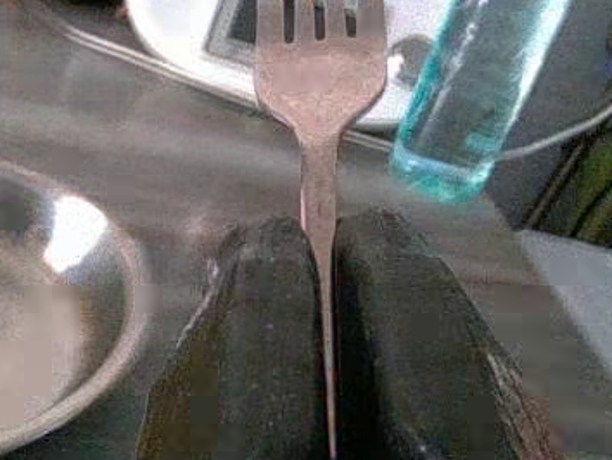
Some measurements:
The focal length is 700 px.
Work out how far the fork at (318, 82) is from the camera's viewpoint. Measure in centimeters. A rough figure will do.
12 cm

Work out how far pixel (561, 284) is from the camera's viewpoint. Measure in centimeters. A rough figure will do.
44 cm

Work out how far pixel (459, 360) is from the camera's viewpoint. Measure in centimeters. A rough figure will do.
7 cm

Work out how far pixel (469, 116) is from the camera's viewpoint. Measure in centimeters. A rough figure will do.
47 cm

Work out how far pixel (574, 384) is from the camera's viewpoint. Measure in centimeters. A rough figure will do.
34 cm

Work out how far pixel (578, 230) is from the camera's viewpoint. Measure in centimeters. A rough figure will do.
79 cm

